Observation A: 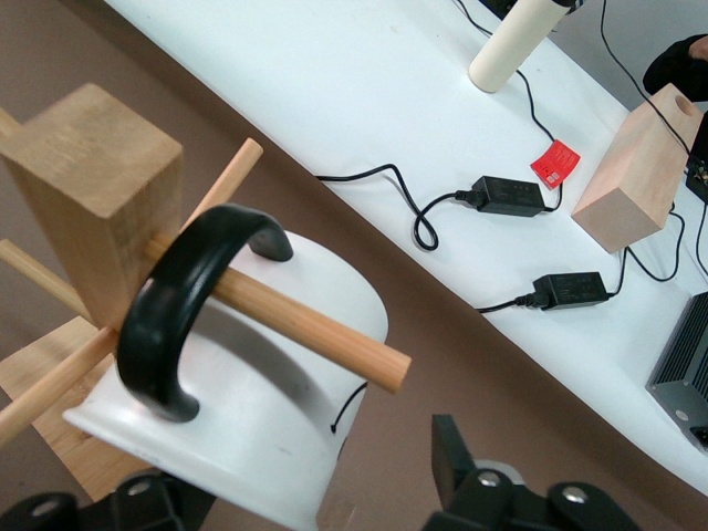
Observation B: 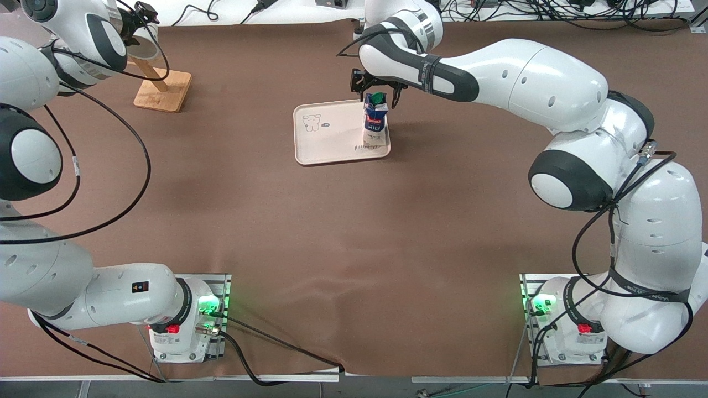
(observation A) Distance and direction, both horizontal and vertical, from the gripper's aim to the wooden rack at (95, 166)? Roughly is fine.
Just 2 inches left and 4 inches up.
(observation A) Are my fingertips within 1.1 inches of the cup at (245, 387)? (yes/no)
no
